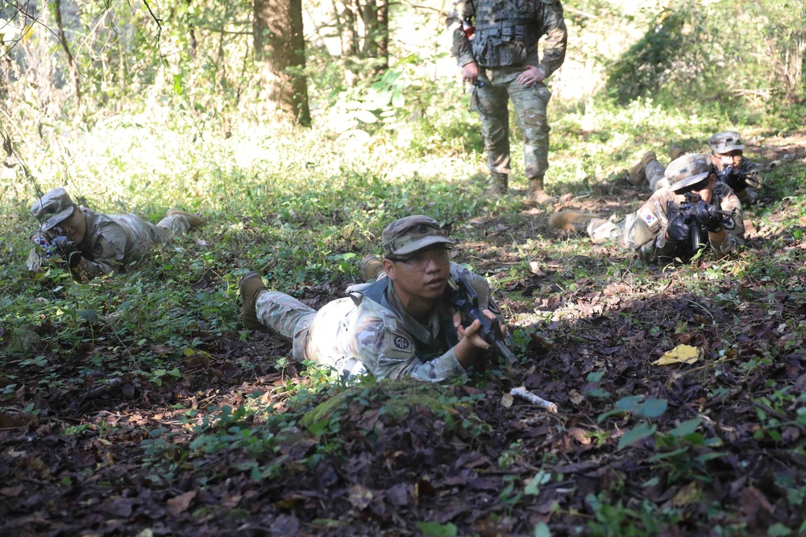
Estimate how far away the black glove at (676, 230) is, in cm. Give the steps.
Endpoints: (678, 216), (678, 240)
True size ≈ 18.9 cm
Size in pixels = 240 − 216 = 24 px
Focal length ≈ 730 px
Distance = focal length × true size ÷ size in pixels = 730 × 18.9 ÷ 24 = 574.9 cm
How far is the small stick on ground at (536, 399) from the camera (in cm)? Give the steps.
Endpoints: (511, 388), (557, 408)
True size ≈ 24.8 cm
Size in pixels = √((557 − 511)² + (408 − 388)²) = 50 px
Distance = focal length × true size ÷ size in pixels = 730 × 24.8 ÷ 50 = 362.1 cm
